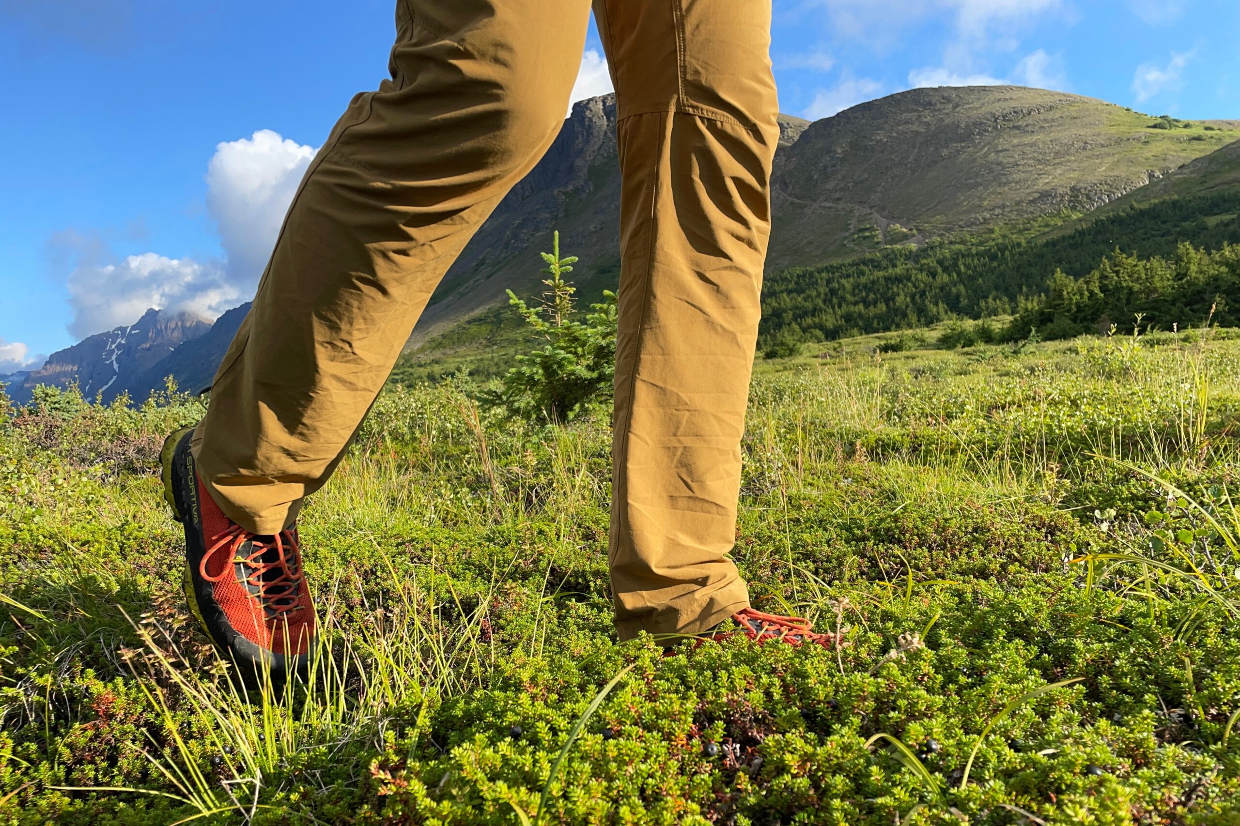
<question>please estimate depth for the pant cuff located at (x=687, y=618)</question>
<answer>Along the camera's viewing axis, the pant cuff located at (x=687, y=618) is 74.5 centimeters out.</answer>
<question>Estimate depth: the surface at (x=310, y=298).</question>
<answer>Seen from the camera, the surface at (x=310, y=298) lies at a depth of 66.9 centimeters.</answer>
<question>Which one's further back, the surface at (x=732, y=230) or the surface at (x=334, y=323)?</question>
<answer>Comparing the surface at (x=334, y=323) and the surface at (x=732, y=230), the more distant object is the surface at (x=732, y=230).</answer>
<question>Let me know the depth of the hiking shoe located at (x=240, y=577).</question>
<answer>The distance between the lens and the hiking shoe located at (x=240, y=577) is 78.1 centimeters.</answer>
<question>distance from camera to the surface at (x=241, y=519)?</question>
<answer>The scene depth at the surface at (x=241, y=519) is 77.2 centimeters.</answer>
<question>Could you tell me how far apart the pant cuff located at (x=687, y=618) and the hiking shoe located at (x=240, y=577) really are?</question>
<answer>The segment joining the pant cuff located at (x=687, y=618) and the hiking shoe located at (x=240, y=577) has a length of 42.6 centimeters.</answer>
